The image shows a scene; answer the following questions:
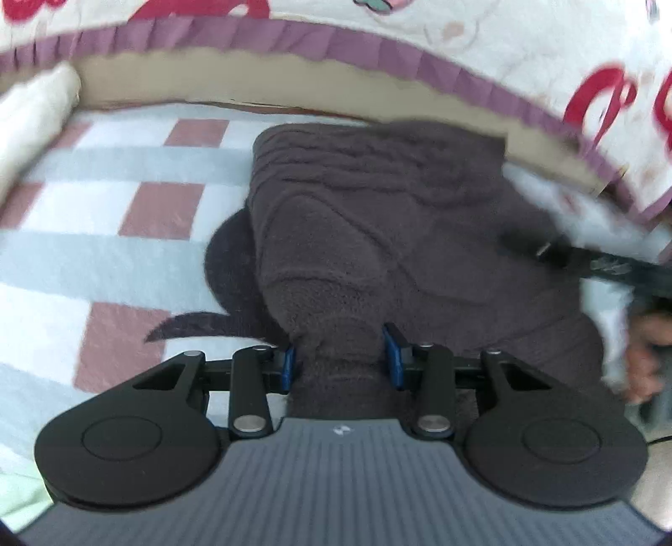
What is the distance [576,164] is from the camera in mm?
507

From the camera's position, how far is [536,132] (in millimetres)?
456

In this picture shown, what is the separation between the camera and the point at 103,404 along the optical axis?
0.175ft

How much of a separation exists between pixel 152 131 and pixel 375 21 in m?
0.316

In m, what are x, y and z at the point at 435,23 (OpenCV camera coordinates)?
(0.124, -0.310, 0.313)

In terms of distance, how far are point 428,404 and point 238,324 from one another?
0.572ft

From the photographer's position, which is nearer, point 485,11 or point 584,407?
point 584,407

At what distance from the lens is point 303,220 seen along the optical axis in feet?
0.565

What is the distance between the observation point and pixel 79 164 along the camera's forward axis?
0.264 meters

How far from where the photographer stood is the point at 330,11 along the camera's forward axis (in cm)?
29.7

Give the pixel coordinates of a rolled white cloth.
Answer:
[38, 109]

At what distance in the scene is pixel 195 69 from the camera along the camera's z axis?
329 millimetres

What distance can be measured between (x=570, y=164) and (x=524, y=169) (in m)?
0.132

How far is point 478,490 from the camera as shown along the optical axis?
1.53 inches

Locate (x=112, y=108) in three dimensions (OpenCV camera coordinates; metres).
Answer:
(-0.342, -0.225, 0.337)

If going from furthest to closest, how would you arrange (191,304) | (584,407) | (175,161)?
(175,161) → (191,304) → (584,407)

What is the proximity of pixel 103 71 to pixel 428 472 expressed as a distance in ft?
1.716

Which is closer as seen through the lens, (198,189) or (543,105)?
(198,189)

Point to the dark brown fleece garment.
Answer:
[378,209]
